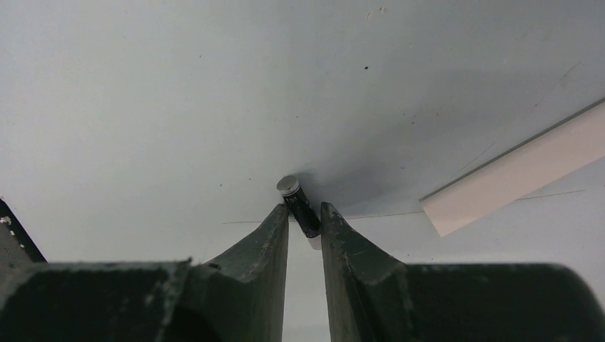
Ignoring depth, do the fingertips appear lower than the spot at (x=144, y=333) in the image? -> no
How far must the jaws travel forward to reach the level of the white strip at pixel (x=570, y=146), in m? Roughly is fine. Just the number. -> 0.02
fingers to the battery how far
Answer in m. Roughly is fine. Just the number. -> 0.02
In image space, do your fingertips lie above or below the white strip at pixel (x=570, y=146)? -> below
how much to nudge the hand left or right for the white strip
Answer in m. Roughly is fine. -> right by 0.12
